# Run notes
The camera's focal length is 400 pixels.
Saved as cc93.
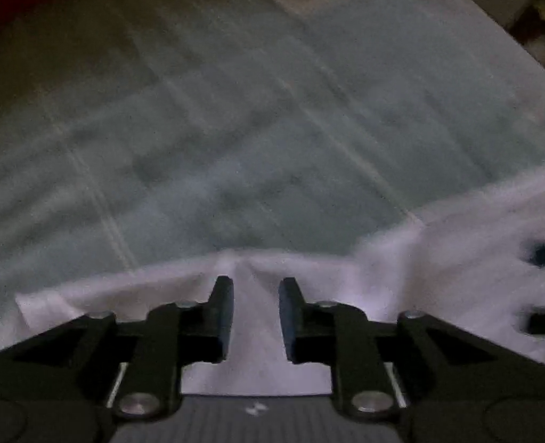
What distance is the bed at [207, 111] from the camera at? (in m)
0.24
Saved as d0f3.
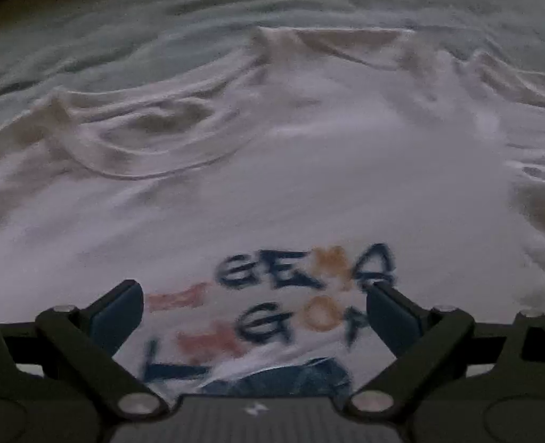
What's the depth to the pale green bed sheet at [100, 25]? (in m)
0.28
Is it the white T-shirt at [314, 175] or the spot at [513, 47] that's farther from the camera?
spot at [513, 47]
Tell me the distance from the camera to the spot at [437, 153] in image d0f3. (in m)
0.22
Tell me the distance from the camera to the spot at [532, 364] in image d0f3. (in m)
0.06
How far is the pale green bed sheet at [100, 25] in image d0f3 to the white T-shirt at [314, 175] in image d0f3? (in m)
0.22
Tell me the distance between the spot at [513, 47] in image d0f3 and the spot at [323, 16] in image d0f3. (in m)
0.20
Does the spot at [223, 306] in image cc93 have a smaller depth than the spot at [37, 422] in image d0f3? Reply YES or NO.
NO
